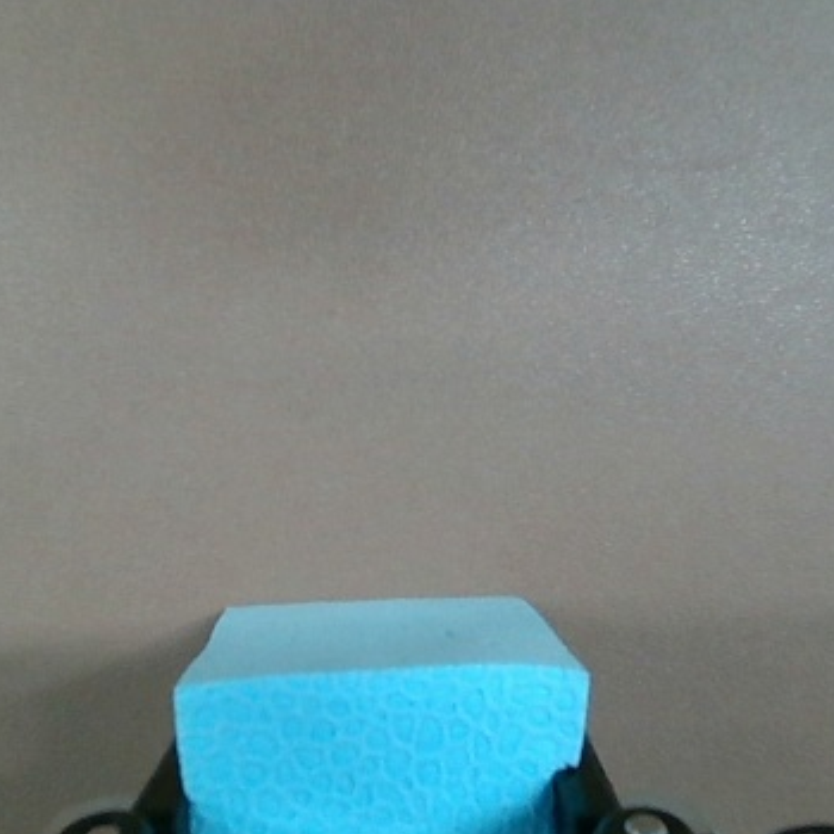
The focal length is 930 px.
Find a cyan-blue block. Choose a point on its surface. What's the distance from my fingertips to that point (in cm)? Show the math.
Where the fingertips would meet: pixel (388, 737), depth ≈ 16.4 cm
Cyan-blue block: pixel (372, 744), depth ≈ 12.3 cm
Ahead = object depth - fingertip depth = 12.3 - 16.4 = -4.1 cm
Right of the fingertips ≈ 0.1 cm
Down from the fingertips ≈ -1.4 cm
Total distance = √(ahead² + right² + down²) = √((-4.1)² + 0.1² + (-1.4)²) = 4.3 cm
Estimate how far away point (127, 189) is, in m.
0.186
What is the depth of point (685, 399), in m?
0.194
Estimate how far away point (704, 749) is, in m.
0.190
